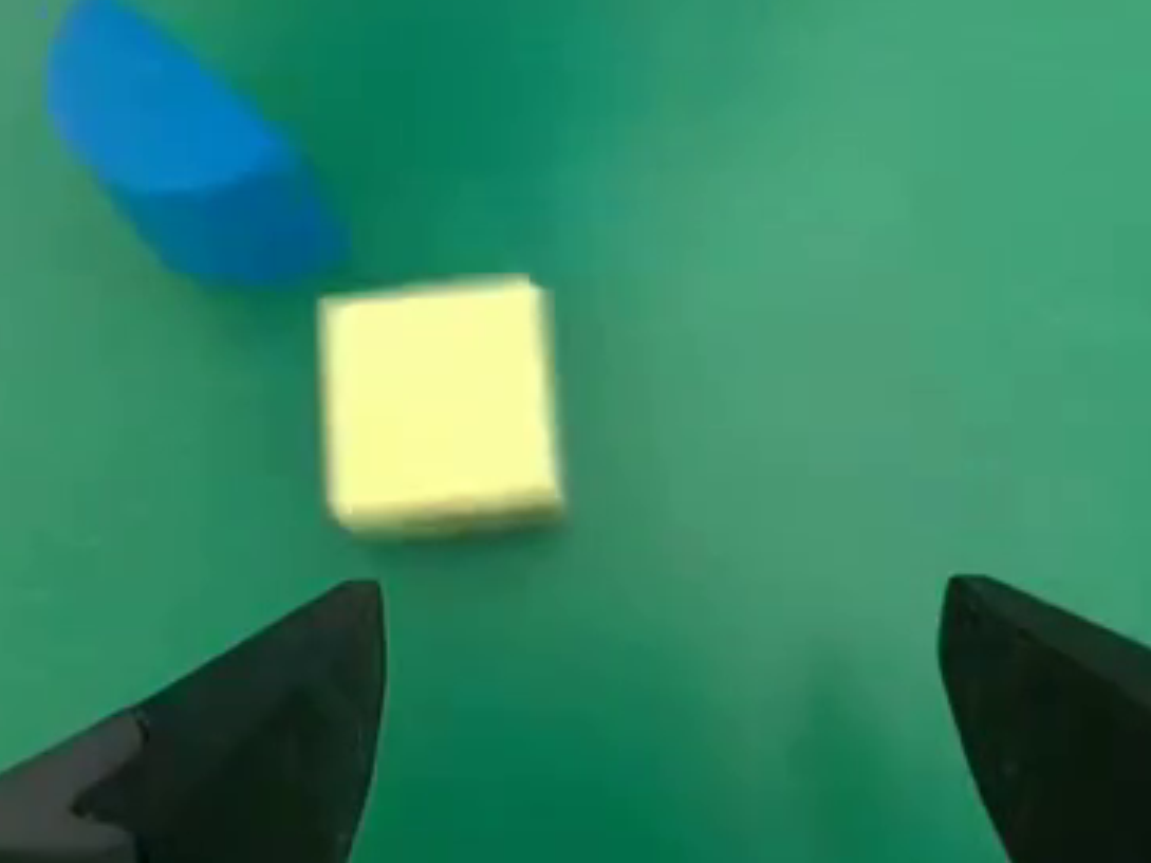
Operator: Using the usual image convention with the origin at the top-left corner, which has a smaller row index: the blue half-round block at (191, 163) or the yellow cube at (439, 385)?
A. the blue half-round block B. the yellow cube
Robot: A. the blue half-round block
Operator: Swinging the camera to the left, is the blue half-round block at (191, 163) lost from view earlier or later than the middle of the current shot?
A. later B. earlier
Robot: A. later
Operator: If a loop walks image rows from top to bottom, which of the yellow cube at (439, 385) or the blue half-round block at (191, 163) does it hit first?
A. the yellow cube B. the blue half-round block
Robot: B. the blue half-round block
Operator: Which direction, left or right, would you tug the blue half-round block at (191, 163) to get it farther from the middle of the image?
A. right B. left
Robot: B. left
